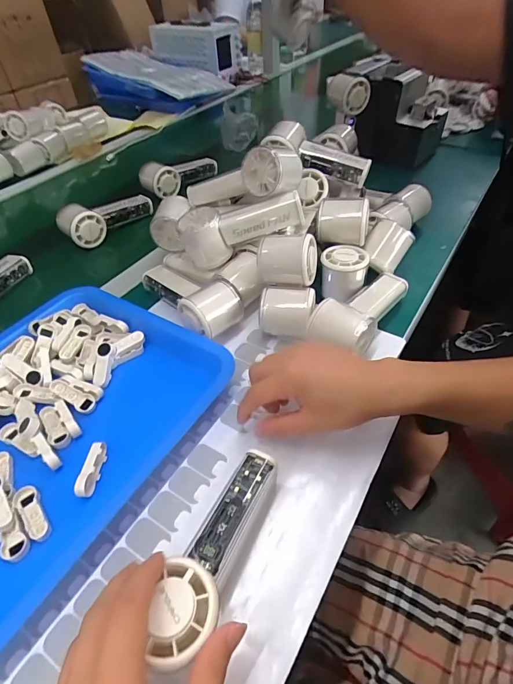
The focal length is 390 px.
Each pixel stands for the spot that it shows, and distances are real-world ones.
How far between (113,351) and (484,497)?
1002mm

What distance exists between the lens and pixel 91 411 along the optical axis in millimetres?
396

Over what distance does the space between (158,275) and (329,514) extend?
1.138ft

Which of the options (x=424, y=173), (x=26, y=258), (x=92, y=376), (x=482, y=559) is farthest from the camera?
(x=424, y=173)

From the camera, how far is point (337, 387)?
11.90 inches

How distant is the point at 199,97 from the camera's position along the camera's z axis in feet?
3.29

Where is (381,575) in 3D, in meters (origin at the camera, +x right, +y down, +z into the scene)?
(0.141, 0.264, 0.437)

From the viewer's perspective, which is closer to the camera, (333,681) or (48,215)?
(333,681)

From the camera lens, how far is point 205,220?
1.571 feet

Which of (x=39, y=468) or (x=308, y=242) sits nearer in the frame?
(x=39, y=468)

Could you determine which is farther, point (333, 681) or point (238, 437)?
point (333, 681)

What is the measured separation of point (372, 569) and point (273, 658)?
22.8cm

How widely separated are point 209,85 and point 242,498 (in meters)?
1.11

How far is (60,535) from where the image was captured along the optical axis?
1.025ft

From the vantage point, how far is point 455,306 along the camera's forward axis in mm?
1023

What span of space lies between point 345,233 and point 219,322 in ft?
0.64

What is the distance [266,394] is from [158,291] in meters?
0.25

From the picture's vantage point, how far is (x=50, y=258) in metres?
0.60

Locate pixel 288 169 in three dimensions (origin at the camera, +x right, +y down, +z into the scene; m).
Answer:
(0.039, -0.210, 0.470)

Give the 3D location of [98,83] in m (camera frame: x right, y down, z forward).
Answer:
(-0.456, -0.746, 1.114)

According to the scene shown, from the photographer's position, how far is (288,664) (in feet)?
0.83

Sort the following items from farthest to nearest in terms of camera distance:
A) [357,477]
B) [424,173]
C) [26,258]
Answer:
1. [424,173]
2. [26,258]
3. [357,477]

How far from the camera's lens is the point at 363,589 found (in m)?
0.43
